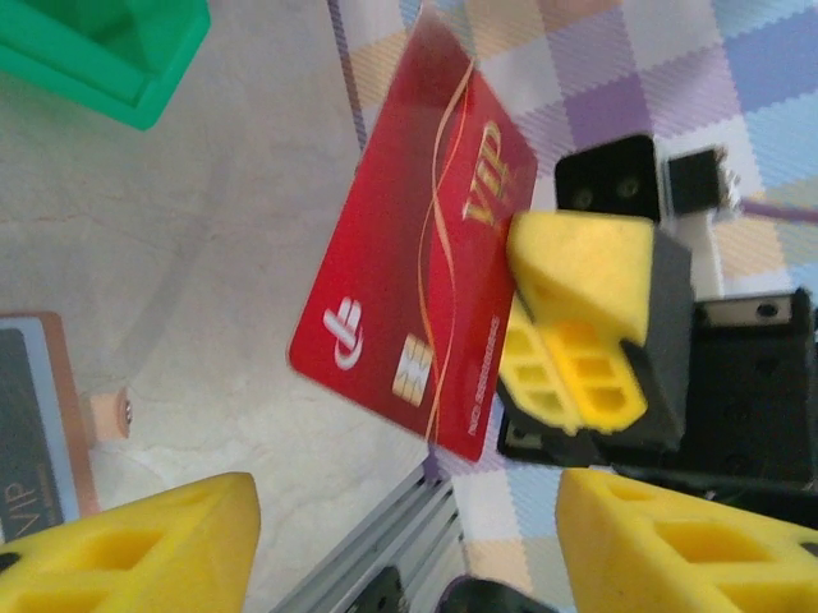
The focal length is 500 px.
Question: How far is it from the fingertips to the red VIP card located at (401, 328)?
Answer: Around 1.3 in, I'd say.

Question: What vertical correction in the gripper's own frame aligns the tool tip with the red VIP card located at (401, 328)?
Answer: It's 1.2 in up.

